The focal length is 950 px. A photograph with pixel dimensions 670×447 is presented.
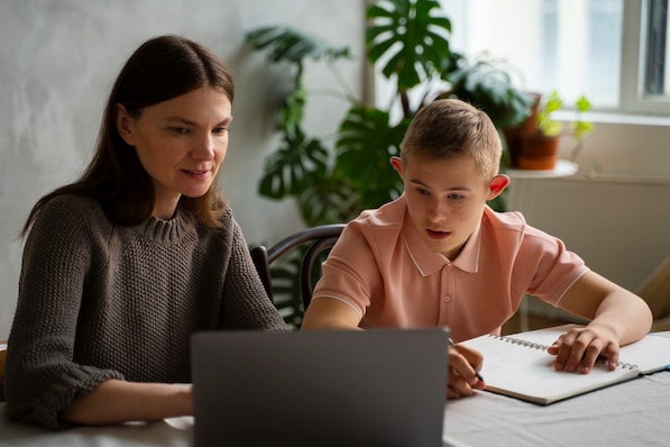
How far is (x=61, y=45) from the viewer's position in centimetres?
264

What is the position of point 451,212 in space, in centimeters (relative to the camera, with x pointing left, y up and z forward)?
(-19, 2, 153)

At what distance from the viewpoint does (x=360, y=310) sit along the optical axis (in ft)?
5.06

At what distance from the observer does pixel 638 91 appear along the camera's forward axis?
3523mm

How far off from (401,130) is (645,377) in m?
1.84

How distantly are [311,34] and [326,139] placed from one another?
1.35 feet

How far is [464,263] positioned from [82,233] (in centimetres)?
65

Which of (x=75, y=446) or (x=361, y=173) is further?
(x=361, y=173)

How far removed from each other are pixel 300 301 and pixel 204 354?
2.21 m

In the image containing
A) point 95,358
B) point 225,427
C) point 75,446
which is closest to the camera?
point 225,427

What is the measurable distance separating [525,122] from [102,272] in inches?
89.2

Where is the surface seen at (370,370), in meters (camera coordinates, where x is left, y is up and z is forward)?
(-0.04, -0.15, 0.94)

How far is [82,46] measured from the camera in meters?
2.70

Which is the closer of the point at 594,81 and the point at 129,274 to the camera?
the point at 129,274

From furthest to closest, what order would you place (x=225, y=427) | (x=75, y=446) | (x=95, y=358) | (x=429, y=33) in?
(x=429, y=33) → (x=95, y=358) → (x=75, y=446) → (x=225, y=427)

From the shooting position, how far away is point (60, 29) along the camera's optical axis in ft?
8.62

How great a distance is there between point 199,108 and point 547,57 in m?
2.59

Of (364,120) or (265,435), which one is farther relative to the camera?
(364,120)

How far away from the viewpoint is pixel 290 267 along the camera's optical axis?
11.6 ft

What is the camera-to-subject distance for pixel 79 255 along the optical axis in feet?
4.46

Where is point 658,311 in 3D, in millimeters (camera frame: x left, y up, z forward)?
(-1070, -292, 3126)

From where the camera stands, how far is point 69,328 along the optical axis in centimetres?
131

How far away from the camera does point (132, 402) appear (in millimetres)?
1202
